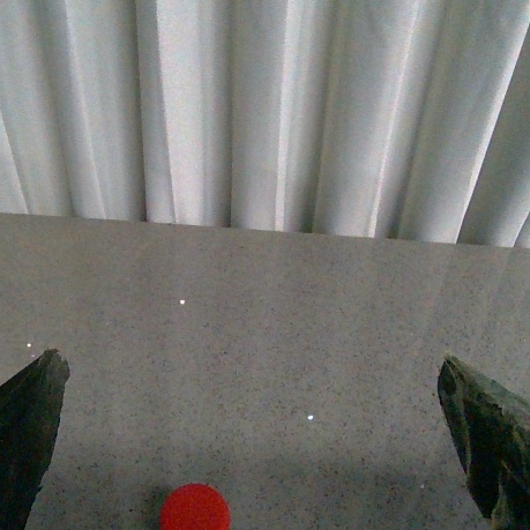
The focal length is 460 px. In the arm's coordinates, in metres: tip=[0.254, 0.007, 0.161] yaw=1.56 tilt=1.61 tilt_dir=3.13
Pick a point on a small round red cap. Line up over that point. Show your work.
Small round red cap: pixel (195, 515)
Where the gripper would land: below the image
Offset right in the image: about -0.009 m
Offset up in the image: about 0.080 m
Image right, in the arm's axes = (cos(yaw), sin(yaw)) = (cos(1.56), sin(1.56)) = (0.011, 1.000)
Image up, in the arm's axes = (-sin(yaw), cos(yaw)) = (-1.000, 0.011)
Move = offset right * image right + offset up * image up = -0.009 * (0.011, 1.000) + 0.080 * (-1.000, 0.011) = (-0.080, -0.008) m
New position = tip + move = (0.254, 0.007) + (-0.080, -0.008) = (0.174, -0.001) m
Length of the move = sqrt((-0.080)^2 + (-0.008)^2) = 0.080 m
Lined up already (within 0.02 m)? 0.080 >= 0.02, so no
